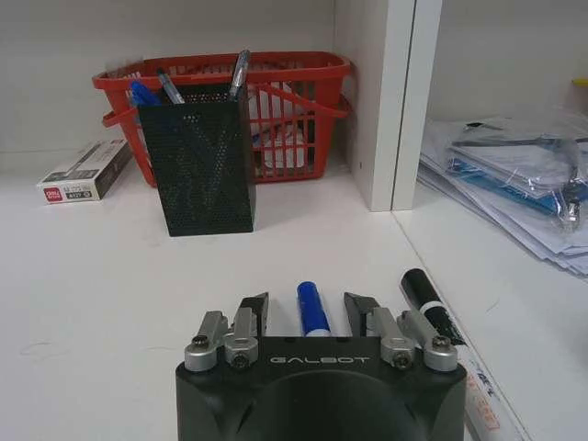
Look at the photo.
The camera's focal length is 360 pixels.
Query: Is the blue pen at (313, 310) located more distant from the camera compared to the red basket at (276, 102)?
Result: no
Query: What's the depth of the black marker at (429, 305) in this frame? Round it.
Result: 20cm
Query: What's the distance from my viewpoint to the small box at (84, 172)? Round it.
Result: 38cm
Query: Point (166, 141) or point (288, 186), farther from camera?
Result: point (288, 186)
Query: So how far is the small box at (84, 172) from the blue pen at (313, 310)? Round it.
Result: 31cm
